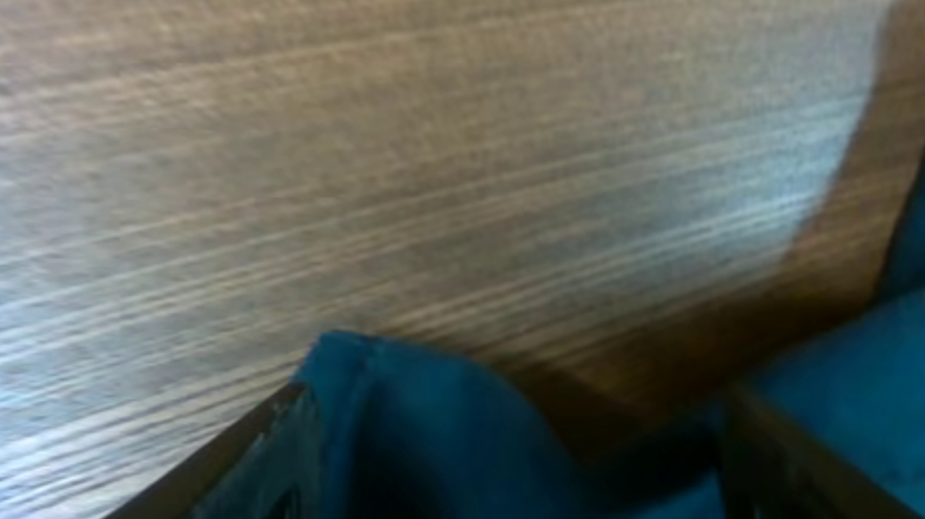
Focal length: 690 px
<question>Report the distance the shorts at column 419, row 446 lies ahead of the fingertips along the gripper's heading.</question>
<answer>0.03 m.</answer>
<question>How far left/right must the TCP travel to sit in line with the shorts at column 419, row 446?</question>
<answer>Left by 0.02 m.</answer>
